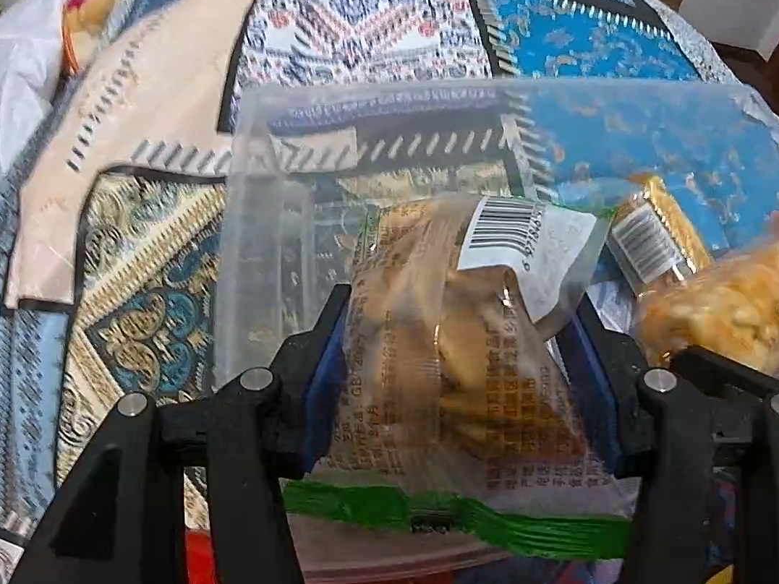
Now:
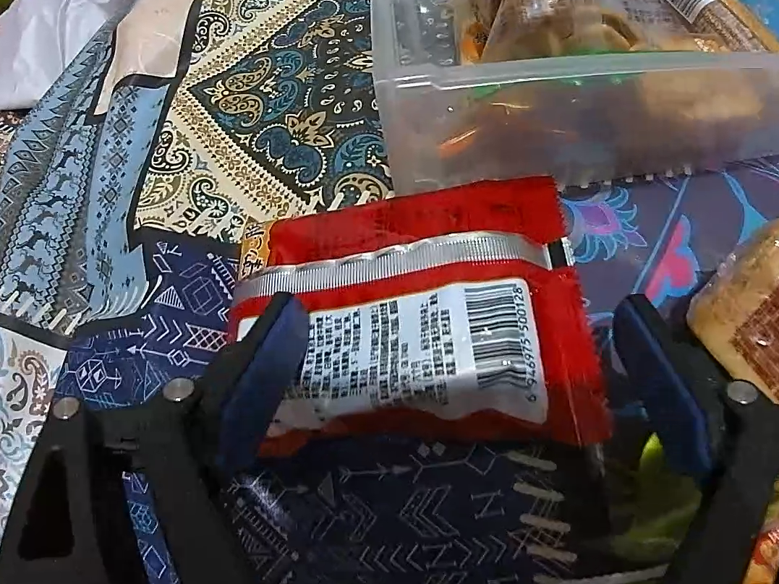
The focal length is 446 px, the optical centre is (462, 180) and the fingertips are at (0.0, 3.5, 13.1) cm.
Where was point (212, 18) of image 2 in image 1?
[101, 232]
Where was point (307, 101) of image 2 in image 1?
[199, 382]
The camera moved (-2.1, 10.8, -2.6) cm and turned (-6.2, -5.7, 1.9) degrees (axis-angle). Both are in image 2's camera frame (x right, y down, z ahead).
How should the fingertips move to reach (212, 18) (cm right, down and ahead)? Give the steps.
Same point in image 1: (101, 232)
Lens distortion: too large to triangulate
Depth ≈ 21.9 cm
Right of the camera ≈ -14.7 cm
Down from the camera ≈ -9.5 cm
Offset = (right, down, depth) - fingertips = (-14.7, -9.5, 21.9) - (0.0, 3.5, 13.1) = (-14.7, -13.0, 8.8) cm
If I closed now, would that point be between the fingertips? no
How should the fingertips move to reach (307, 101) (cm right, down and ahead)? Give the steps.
Same point in image 1: (199, 382)
Lens distortion: too large to triangulate
Depth ≈ 19.6 cm
Right of the camera ≈ -7.2 cm
Down from the camera ≈ -3.7 cm
Offset = (right, down, depth) - fingertips = (-7.2, -3.7, 19.6) - (0.0, 3.5, 13.1) = (-7.2, -7.2, 6.5) cm
If I closed now, would that point be between the fingertips? no
